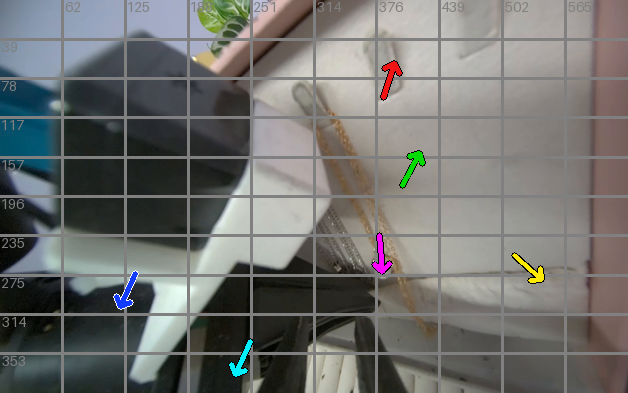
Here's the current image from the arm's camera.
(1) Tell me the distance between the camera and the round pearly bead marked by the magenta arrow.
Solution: about 140 millimeters
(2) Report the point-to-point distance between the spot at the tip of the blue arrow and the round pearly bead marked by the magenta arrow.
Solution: about 133 millimeters
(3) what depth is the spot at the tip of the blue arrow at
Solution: about 92 millimeters
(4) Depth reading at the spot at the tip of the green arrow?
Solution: about 90 millimeters
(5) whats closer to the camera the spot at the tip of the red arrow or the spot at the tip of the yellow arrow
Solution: the spot at the tip of the red arrow
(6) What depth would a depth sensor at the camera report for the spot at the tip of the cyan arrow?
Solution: about 84 millimeters
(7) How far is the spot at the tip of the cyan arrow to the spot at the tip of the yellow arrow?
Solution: about 136 millimeters
